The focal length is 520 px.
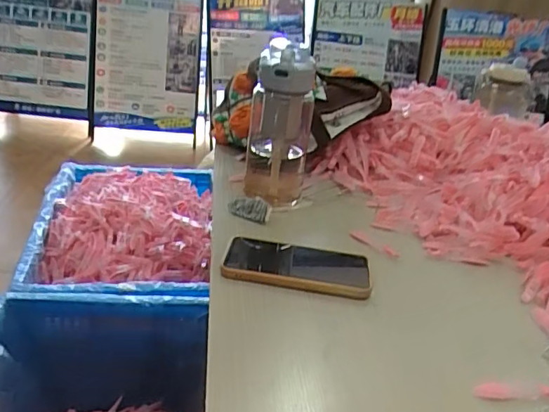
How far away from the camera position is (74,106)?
8.507 feet

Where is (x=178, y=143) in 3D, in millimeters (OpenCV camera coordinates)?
(-538, -349, 2903)

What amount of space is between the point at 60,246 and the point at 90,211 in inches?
4.61

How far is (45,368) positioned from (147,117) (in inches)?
72.34

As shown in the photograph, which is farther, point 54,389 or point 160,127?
point 160,127

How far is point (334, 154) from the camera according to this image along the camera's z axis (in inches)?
32.51

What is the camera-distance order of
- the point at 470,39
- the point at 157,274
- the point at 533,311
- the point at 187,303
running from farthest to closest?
the point at 470,39, the point at 157,274, the point at 187,303, the point at 533,311

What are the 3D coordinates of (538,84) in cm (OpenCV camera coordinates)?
(132.3, -60.9, 258.9)

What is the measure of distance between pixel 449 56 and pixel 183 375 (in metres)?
2.164

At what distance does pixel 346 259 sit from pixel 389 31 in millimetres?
2411

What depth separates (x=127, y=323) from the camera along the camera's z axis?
1.025 m

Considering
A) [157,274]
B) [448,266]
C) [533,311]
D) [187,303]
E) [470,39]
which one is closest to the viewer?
[533,311]

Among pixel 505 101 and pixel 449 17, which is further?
pixel 449 17

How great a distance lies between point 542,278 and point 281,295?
0.980ft

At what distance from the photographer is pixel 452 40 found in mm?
2590

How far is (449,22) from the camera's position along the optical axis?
102.79 inches

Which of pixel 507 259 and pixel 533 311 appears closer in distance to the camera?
pixel 533 311

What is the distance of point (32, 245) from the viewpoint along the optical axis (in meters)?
1.144

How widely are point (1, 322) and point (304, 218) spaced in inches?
24.52

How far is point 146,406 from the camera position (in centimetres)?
107.2

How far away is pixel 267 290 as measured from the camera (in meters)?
0.527

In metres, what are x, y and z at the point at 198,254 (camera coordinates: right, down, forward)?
(-0.179, 0.113, 1.213)

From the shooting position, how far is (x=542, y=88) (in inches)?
102.58
